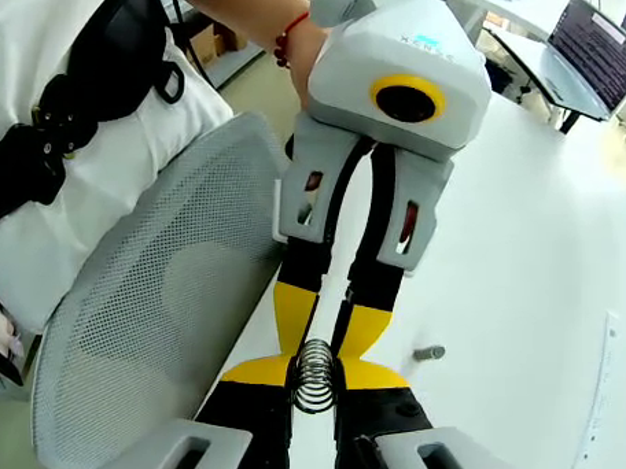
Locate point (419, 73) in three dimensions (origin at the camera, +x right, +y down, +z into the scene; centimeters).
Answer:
(3.4, -5.1, 7.8)

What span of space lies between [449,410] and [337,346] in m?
0.250

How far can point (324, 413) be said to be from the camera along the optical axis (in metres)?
0.272

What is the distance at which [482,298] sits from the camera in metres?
0.331

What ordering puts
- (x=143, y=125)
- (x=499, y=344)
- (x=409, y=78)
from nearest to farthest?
(x=409, y=78), (x=143, y=125), (x=499, y=344)

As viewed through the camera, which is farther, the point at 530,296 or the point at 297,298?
the point at 530,296

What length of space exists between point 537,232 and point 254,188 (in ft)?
1.448

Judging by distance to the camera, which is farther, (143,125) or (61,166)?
(143,125)

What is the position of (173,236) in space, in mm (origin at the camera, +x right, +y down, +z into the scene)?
(-136, 3, 263)

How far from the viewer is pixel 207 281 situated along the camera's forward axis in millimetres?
305

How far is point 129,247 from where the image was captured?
22.6 centimetres

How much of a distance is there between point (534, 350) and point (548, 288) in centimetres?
10.2

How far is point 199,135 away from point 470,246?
36.4 centimetres

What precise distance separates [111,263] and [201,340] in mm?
140

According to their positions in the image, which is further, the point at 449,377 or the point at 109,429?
the point at 449,377

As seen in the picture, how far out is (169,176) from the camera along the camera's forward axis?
0.242 meters

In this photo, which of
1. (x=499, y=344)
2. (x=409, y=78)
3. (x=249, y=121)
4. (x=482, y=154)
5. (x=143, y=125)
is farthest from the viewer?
(x=482, y=154)

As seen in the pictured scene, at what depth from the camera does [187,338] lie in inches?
11.37

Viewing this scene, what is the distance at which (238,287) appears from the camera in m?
0.335

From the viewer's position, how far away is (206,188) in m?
0.276

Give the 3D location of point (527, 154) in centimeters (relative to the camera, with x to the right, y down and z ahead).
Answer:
(43.3, -15.4, 45.2)

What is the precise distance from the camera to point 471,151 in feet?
1.447

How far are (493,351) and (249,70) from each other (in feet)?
6.272
